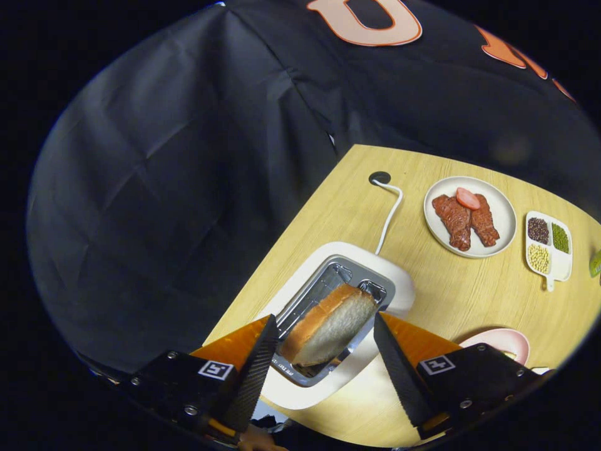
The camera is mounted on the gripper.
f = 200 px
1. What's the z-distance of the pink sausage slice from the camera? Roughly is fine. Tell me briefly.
Estimated at 12 inches.
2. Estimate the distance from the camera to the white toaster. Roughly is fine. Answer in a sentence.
It's 6 inches away.
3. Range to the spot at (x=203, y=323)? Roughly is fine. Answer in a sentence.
It's roughly 30 inches from the lens.
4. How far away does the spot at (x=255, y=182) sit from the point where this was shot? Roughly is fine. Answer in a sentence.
The spot at (x=255, y=182) sits about 33 inches away.
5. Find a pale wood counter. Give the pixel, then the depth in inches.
(x=449, y=300), 10 inches
